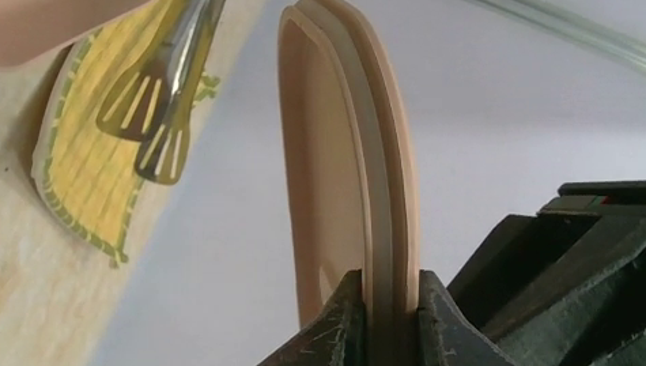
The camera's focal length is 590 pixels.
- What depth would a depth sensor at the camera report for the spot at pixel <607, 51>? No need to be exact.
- 842 millimeters
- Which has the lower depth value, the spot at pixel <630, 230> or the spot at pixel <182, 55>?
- the spot at pixel <630, 230>
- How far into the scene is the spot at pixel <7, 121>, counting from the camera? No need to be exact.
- 385 millimeters
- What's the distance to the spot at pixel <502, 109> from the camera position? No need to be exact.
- 809 millimeters
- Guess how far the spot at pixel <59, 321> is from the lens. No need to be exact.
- 567 millimeters
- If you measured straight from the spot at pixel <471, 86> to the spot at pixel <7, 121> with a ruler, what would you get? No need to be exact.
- 596 millimeters
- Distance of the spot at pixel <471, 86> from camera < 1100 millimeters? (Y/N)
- Y
